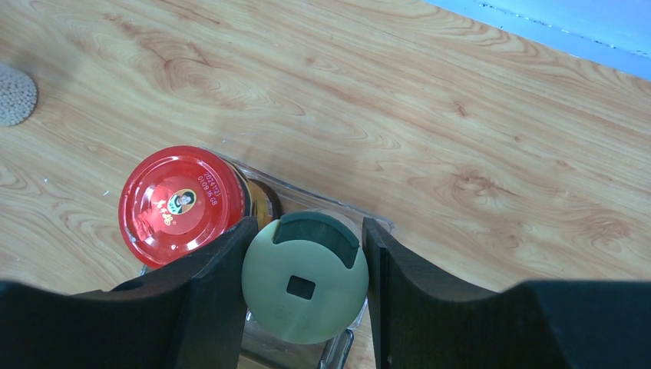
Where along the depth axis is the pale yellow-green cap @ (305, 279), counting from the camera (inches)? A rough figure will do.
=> approximately 5 inches
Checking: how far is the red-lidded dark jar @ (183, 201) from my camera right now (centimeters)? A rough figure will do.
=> approximately 17 centimeters
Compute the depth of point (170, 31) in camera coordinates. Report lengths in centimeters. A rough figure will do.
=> approximately 33 centimeters
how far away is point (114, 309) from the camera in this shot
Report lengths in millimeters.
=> approximately 49 millimeters
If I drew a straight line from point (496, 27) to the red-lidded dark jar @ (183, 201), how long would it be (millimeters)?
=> approximately 328 millimeters
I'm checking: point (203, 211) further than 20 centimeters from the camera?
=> no
